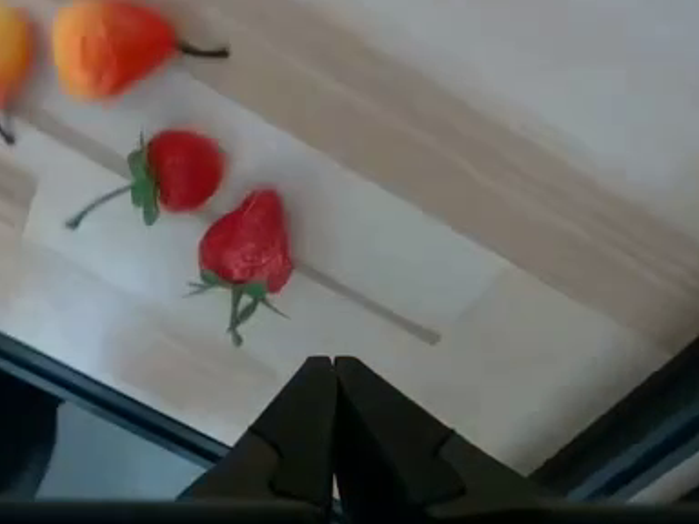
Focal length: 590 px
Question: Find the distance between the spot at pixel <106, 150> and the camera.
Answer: 197 millimetres

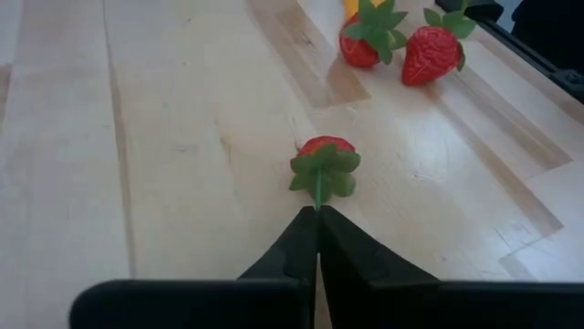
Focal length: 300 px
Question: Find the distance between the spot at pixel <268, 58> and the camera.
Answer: 179 millimetres

